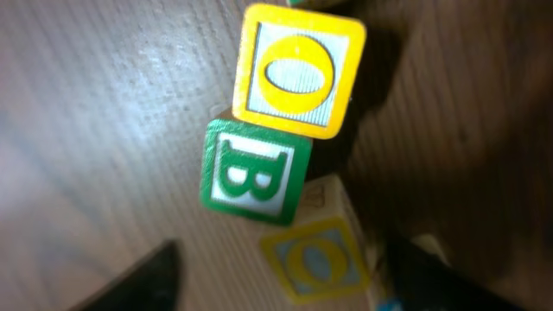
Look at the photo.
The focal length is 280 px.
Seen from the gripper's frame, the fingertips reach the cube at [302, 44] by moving 0.7 cm to the right, 6.7 cm up and 0.1 cm back.
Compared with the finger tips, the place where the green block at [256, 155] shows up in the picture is higher.
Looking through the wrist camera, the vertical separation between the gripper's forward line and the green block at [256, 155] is 3.8 cm up.
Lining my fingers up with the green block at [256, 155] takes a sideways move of 0.5 cm to the left.
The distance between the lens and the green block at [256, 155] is 7.9 cm.
